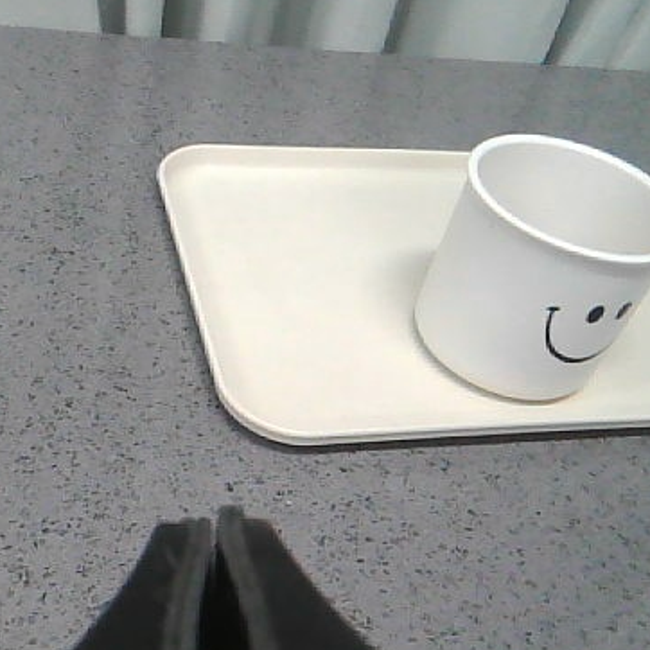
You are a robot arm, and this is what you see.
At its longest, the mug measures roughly 116 millimeters.
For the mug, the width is 81 millimeters.
